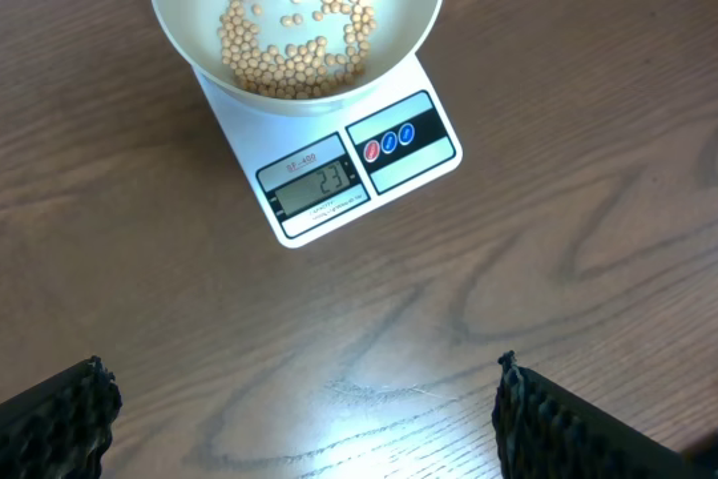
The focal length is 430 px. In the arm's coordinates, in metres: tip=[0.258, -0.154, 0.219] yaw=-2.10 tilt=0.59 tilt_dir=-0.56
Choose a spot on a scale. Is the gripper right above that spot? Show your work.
Scale: pixel (331, 164)
Where the gripper would land: (302, 325)
Gap right in the picture ≈ 0.020 m
Gap up in the picture ≈ 0.116 m
Picture right, in the arm's axes = (cos(yaw), sin(yaw)) = (cos(-2.10), sin(-2.10)) = (-0.505, -0.863)
Picture up, in the arm's axes = (-sin(yaw), cos(yaw)) = (0.863, -0.505)
Move = gap right × picture right + gap up × picture up = 0.020 × (-0.505, -0.863) + 0.116 × (0.863, -0.505) = (0.090, -0.076) m
Goal = tip + move = (0.258, -0.154) + (0.090, -0.076) = (0.348, -0.230) m
Distance to move = √(0.090² + (-0.076)²) = 0.118 m
Lined up (within 0.02 m)? 0.118 ≥ 0.02, so no
